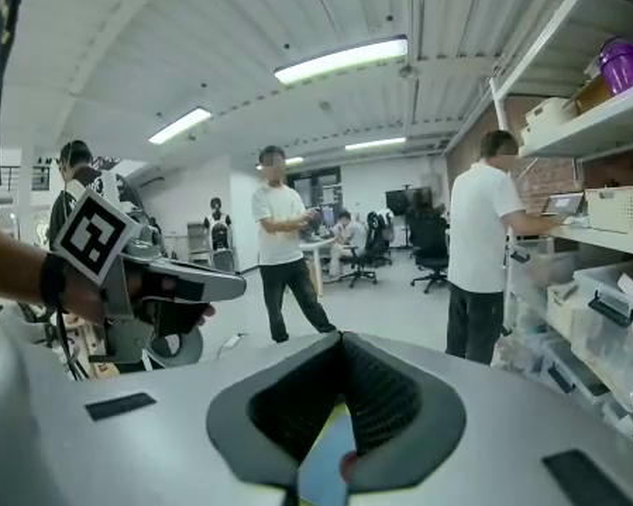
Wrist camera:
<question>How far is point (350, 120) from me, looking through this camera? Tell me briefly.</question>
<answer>Somewhere near 3.33 meters.</answer>
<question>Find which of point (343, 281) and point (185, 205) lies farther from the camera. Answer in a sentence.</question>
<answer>That would be point (185, 205).</answer>
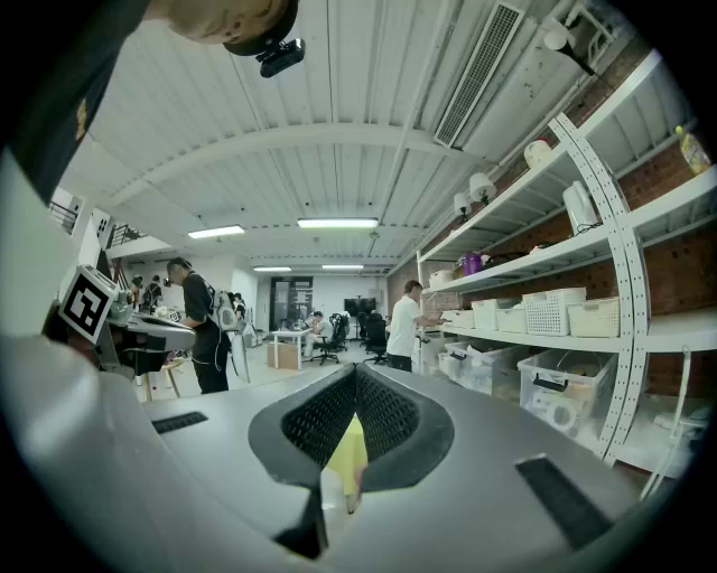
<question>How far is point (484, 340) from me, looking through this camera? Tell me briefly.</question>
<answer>Somewhere near 1.29 meters.</answer>
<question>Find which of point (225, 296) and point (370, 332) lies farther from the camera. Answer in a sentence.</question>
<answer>That would be point (370, 332).</answer>
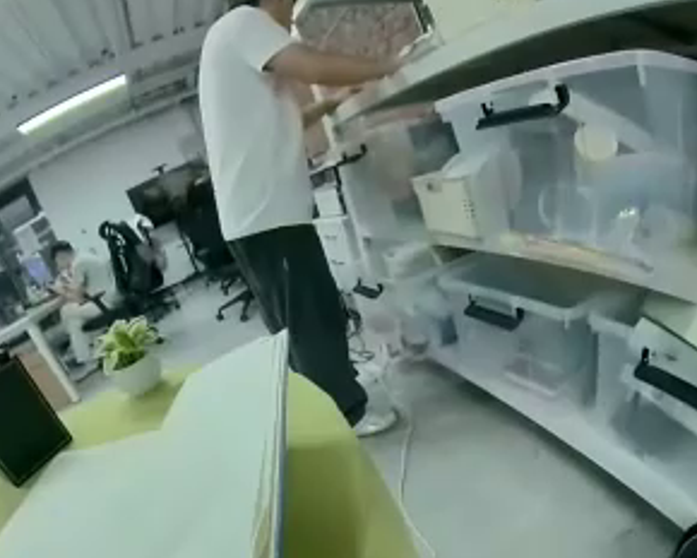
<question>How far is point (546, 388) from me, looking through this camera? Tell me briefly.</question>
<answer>Somewhere near 0.90 meters.</answer>
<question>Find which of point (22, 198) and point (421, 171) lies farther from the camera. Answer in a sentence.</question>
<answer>That would be point (22, 198).</answer>
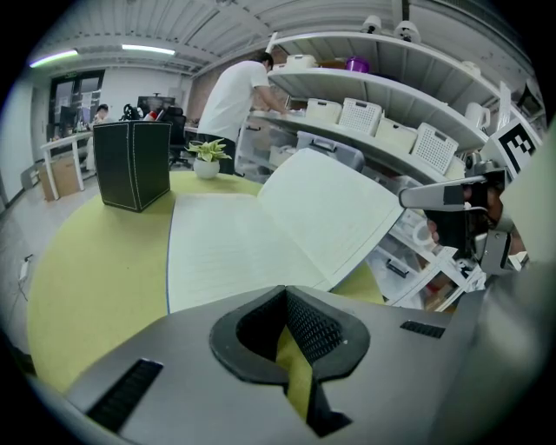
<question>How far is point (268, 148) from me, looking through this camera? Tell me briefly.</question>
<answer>Somewhere near 1.09 meters.</answer>
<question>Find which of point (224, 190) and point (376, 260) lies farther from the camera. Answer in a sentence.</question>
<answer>That would be point (376, 260).</answer>
